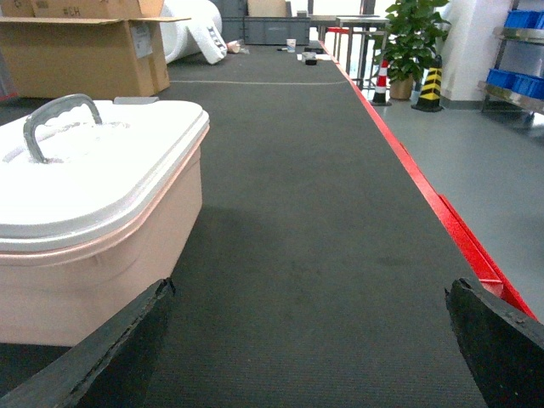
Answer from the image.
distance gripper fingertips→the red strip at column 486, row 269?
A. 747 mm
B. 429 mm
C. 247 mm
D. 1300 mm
B. 429 mm
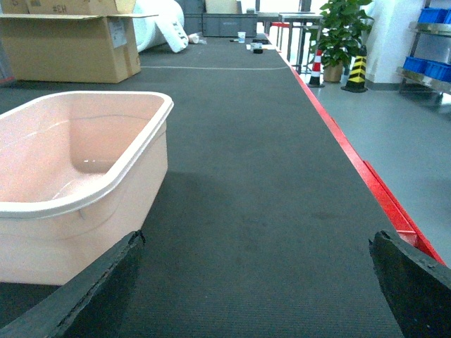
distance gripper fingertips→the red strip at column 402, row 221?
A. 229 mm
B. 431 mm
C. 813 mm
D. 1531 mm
B. 431 mm
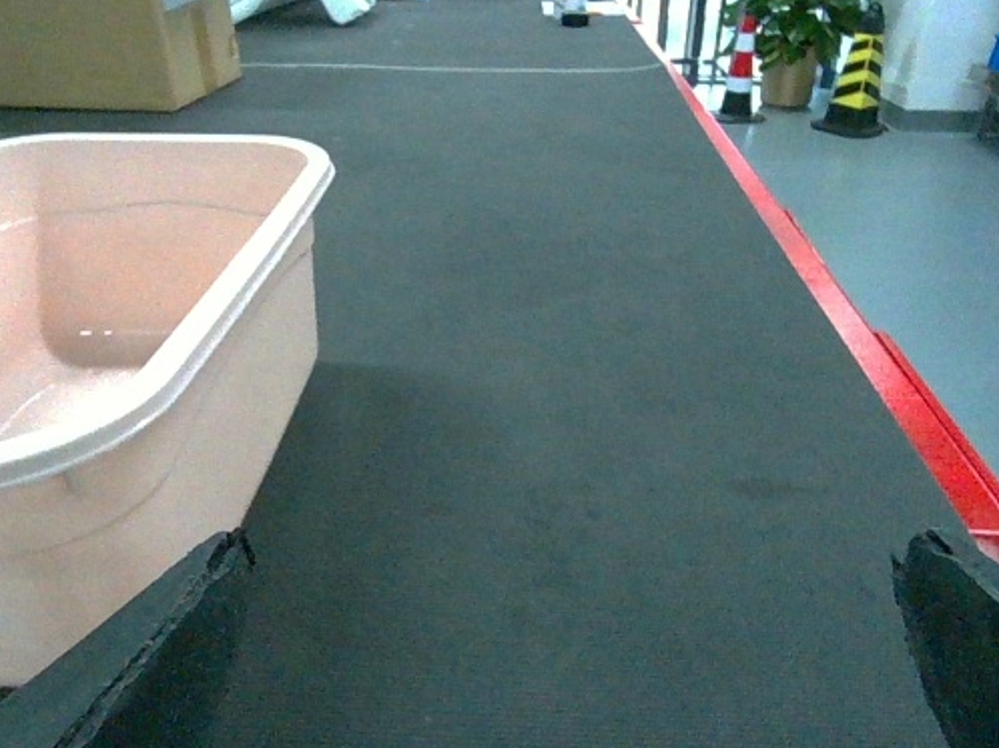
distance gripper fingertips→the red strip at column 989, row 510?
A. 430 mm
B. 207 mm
A. 430 mm
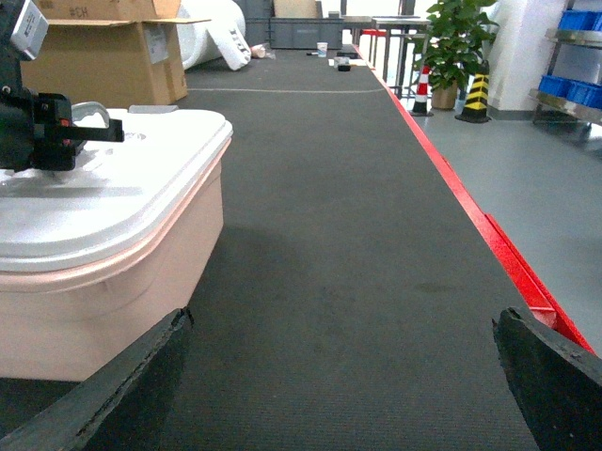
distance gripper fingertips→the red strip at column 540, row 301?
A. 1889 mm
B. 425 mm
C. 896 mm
B. 425 mm
